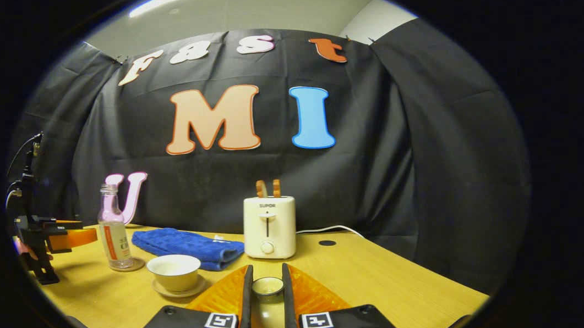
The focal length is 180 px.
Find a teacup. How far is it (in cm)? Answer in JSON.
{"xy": [174, 267], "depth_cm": 25.1}
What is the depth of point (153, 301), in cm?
17.9
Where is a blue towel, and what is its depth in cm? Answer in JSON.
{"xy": [162, 242], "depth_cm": 41.1}
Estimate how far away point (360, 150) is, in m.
0.590
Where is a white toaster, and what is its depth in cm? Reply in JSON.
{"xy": [270, 211], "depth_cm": 40.7}
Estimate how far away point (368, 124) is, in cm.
57.8
